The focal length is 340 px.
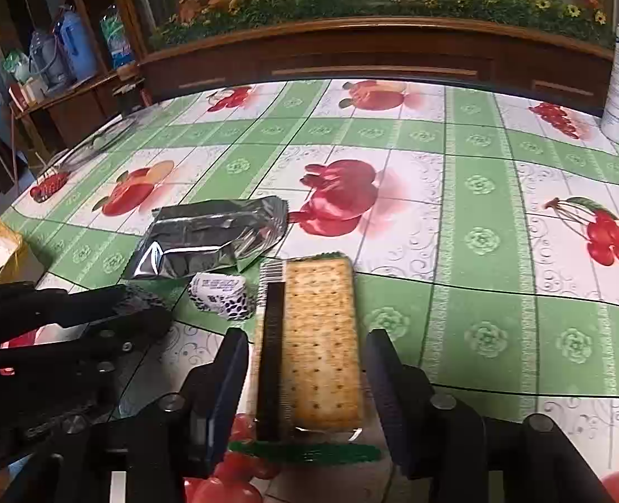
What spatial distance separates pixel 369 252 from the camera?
0.659ft

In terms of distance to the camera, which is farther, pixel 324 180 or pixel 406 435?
pixel 324 180

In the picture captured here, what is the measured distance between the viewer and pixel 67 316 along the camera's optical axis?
0.505 feet

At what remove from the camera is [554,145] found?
0.252 metres

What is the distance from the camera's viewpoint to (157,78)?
3.800ft

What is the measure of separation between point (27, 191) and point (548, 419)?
549 millimetres

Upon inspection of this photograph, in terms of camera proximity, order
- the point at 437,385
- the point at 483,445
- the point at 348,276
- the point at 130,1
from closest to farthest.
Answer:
1. the point at 483,445
2. the point at 437,385
3. the point at 348,276
4. the point at 130,1

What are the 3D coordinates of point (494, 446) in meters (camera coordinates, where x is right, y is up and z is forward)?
(0.045, -0.047, 0.064)

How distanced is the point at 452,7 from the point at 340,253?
1.008 meters

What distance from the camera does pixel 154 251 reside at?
0.617ft

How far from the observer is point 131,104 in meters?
0.445

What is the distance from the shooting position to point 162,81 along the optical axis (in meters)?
1.167

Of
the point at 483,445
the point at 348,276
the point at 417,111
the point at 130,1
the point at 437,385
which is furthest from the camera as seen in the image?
the point at 130,1

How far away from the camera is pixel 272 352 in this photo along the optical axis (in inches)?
5.55

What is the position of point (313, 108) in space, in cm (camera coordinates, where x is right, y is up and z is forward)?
(0.4, 15.8, 35.7)

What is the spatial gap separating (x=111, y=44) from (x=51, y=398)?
1560 millimetres

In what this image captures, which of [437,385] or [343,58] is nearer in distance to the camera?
[437,385]

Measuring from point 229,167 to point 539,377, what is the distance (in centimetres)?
27.9

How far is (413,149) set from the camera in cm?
27.1

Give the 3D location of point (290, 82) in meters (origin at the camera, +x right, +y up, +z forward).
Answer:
(-0.024, 0.224, 0.415)

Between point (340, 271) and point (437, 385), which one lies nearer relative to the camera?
point (437, 385)

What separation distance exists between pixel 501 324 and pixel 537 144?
0.204 metres

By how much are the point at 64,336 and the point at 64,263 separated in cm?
8.6
